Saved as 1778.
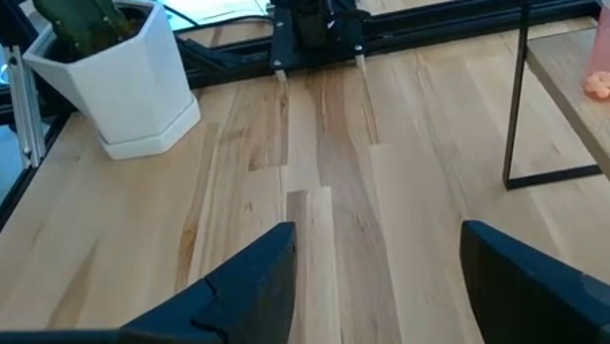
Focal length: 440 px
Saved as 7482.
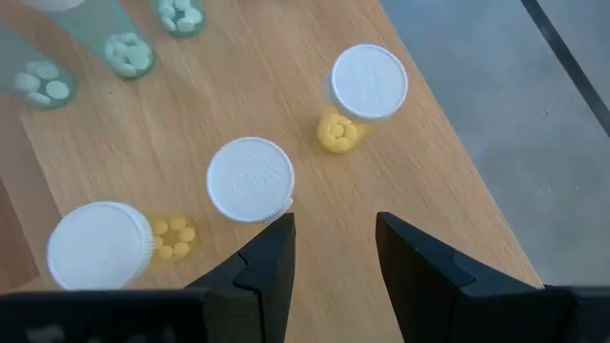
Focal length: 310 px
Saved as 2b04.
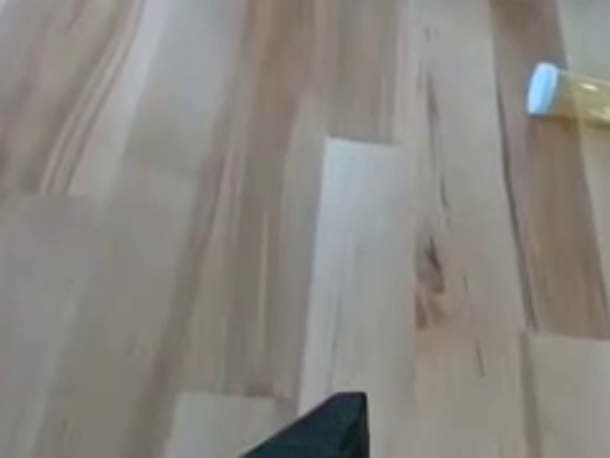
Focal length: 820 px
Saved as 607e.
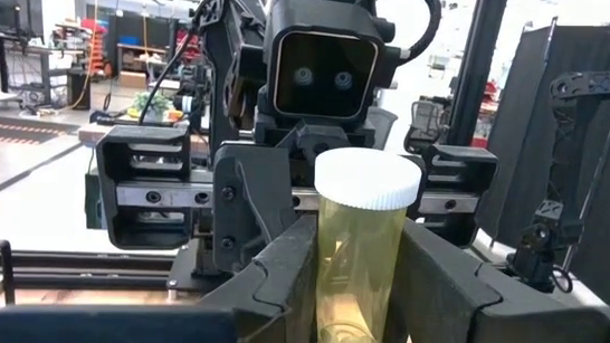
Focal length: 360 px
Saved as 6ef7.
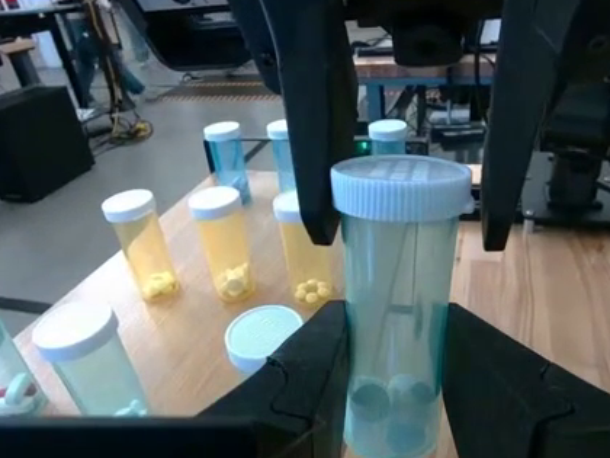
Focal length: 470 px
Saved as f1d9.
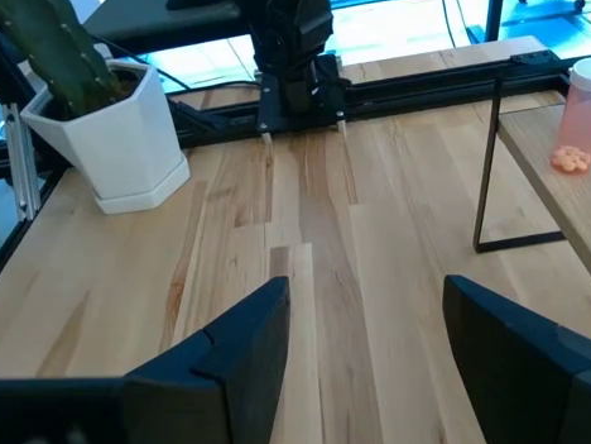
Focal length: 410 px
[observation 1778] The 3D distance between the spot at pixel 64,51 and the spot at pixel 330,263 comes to 36 cm.
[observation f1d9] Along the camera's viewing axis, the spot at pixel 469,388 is 9 cm out.
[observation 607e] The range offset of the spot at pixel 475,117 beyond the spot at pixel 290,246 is 45 cm.
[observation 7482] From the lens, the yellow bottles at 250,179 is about 9 cm away.
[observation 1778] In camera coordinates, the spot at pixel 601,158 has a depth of 21 cm.
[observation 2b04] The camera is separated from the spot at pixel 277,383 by 31 cm.
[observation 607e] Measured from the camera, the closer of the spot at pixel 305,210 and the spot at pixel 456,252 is the spot at pixel 456,252.
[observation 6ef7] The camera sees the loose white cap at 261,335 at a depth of 16 cm.
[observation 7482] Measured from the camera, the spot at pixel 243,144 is 9 cm away.
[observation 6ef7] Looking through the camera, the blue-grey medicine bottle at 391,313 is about 9 cm away.
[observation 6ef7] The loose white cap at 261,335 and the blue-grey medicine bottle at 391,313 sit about 8 cm from each other.
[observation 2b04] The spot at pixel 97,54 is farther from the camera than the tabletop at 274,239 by 7 cm.
